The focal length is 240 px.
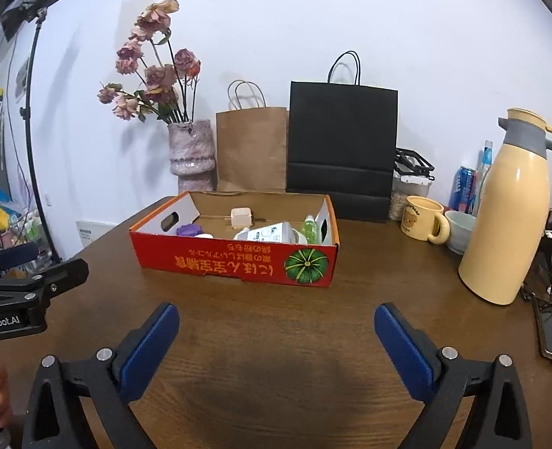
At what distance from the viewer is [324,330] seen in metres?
0.252

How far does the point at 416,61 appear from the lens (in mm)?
446

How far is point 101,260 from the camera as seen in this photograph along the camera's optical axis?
376 millimetres

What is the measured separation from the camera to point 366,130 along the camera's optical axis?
472mm

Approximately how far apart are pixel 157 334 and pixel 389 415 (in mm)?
210

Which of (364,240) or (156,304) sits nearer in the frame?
(156,304)

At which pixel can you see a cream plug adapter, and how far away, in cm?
[241, 217], 49.1 cm

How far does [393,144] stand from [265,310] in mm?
444

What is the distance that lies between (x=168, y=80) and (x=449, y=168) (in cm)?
79.1

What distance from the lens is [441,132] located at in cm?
51.3

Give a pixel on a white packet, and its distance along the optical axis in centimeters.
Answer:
(269,233), 33.9 centimeters

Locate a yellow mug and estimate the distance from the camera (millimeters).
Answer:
[423,223], 439 millimeters

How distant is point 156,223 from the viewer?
401mm

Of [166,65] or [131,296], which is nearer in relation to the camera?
[131,296]

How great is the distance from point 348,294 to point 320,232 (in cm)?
14.7

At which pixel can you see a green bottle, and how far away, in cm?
(312, 229), 43.3 cm

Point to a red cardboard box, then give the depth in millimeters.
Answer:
(223,262), 327 millimeters

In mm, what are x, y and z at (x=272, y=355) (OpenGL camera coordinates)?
(-4, -137, -220)

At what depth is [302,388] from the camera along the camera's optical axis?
182 mm

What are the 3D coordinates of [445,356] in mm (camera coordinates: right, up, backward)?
(60, -45, -56)

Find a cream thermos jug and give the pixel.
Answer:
(511,219)

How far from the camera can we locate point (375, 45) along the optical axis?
0.458 m

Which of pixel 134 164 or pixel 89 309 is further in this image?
pixel 134 164
